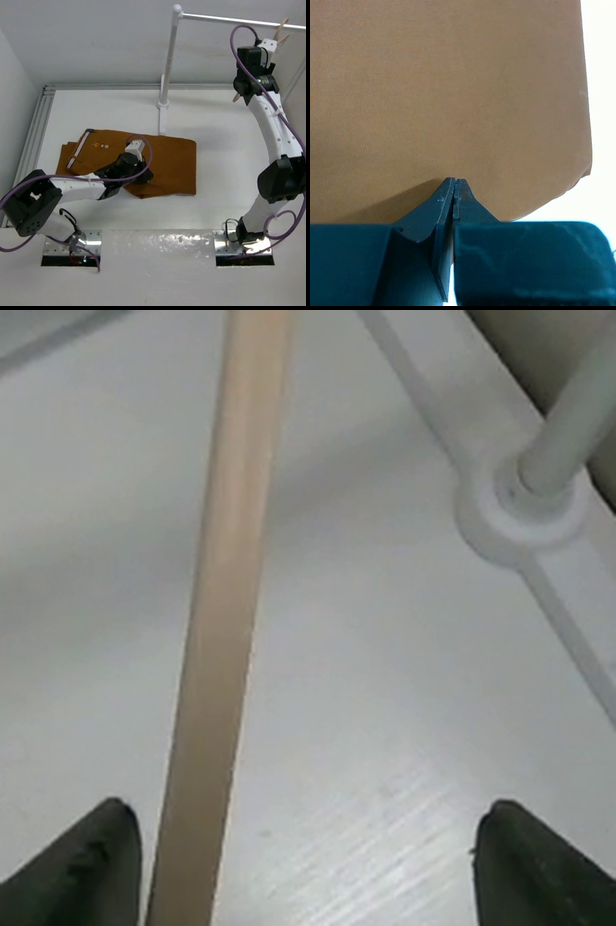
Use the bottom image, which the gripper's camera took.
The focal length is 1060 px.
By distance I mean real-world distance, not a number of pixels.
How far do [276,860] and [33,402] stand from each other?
9.70 inches

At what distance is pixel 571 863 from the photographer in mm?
114

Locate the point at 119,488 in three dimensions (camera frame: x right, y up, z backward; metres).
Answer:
(-0.090, 0.061, -0.500)

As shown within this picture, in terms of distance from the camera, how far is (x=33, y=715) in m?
0.462

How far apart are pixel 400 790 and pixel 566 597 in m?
0.118

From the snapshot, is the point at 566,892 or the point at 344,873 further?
the point at 344,873

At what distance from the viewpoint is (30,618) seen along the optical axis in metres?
0.476

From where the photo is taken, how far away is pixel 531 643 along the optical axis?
0.500 m

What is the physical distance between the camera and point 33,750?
1.500ft

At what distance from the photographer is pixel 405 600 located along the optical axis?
19.66 inches

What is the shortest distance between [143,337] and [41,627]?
157 millimetres

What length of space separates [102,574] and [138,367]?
109 mm

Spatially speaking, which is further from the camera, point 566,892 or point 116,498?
point 116,498

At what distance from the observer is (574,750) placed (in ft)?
1.594

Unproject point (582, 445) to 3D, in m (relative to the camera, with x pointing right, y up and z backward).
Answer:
(0.112, 0.070, -0.431)

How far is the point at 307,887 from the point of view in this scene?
1.483ft

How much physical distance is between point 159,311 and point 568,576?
24.1cm

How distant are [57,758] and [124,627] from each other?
0.218 feet

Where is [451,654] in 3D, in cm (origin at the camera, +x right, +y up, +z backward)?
(6.7, -1.7, -49.4)

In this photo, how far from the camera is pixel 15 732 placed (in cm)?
45.9
